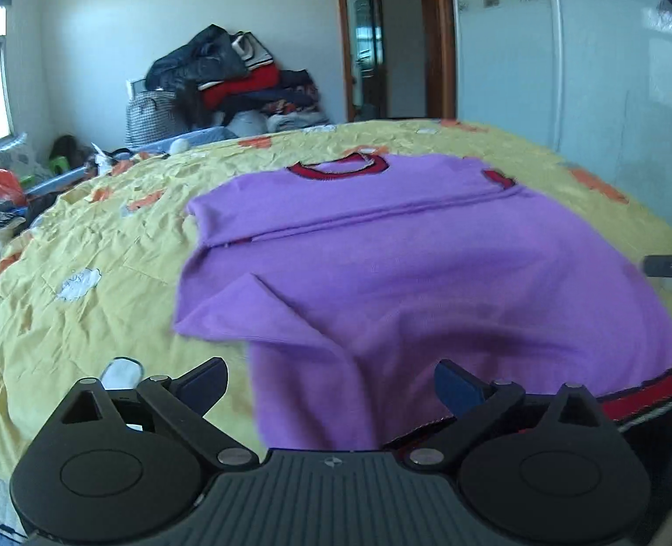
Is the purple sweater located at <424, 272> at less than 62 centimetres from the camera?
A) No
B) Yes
B) Yes
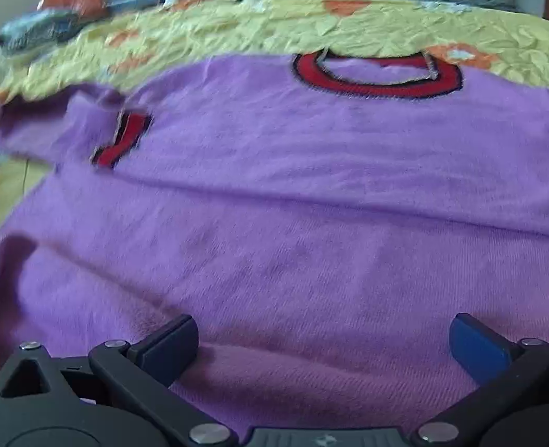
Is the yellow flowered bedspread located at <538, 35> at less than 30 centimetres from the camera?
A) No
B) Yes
A) No
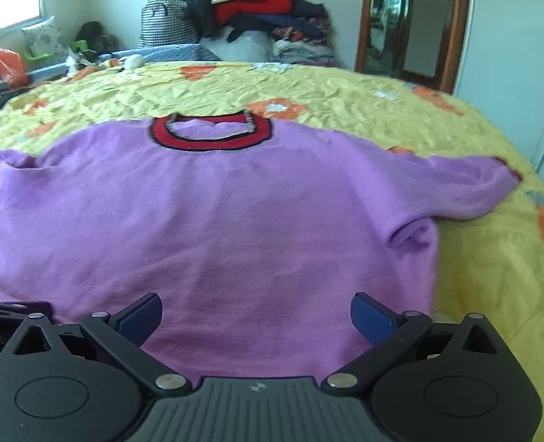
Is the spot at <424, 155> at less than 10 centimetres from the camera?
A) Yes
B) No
B) No
